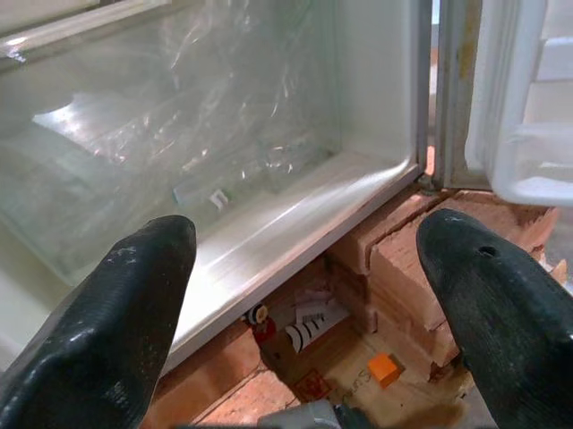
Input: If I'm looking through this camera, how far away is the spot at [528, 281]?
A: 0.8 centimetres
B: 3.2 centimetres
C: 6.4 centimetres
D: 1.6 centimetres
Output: C
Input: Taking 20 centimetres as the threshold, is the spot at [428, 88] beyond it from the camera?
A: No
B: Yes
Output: B
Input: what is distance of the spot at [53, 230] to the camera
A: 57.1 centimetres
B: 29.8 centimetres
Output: B
